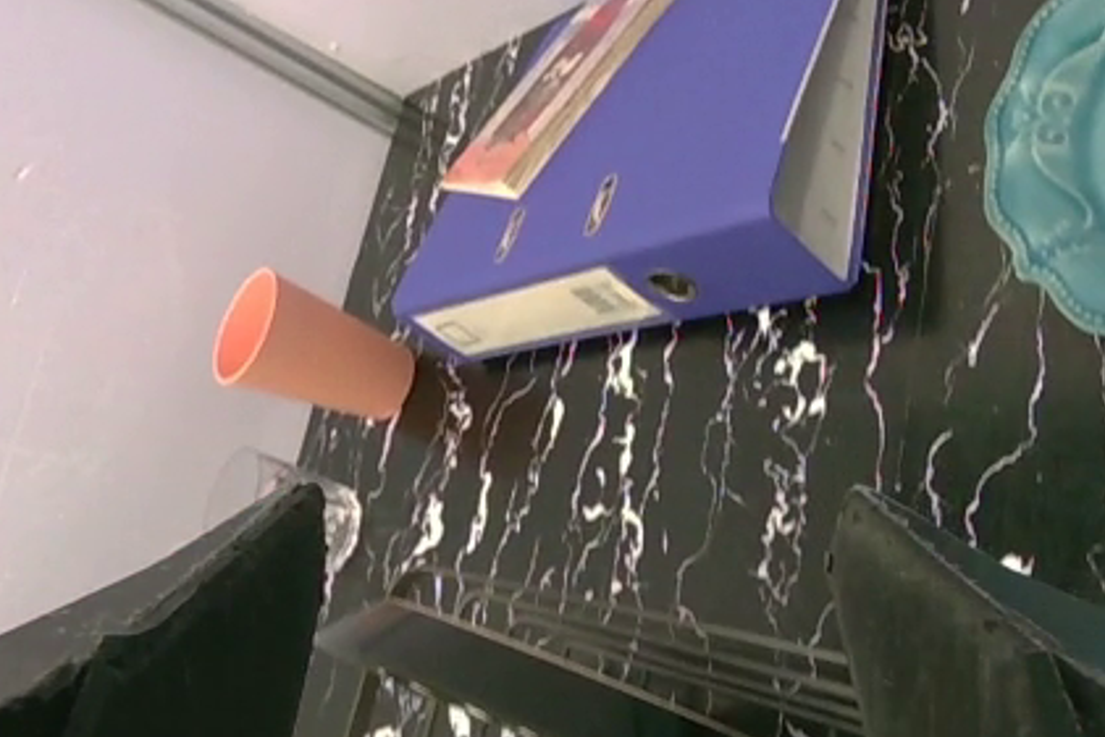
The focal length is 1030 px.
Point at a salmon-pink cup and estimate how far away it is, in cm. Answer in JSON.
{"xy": [287, 342], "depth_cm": 70.4}
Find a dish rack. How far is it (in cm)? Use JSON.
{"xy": [507, 675], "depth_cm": 30.8}
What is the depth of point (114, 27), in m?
0.832
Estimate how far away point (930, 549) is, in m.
0.113
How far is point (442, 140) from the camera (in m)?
0.886
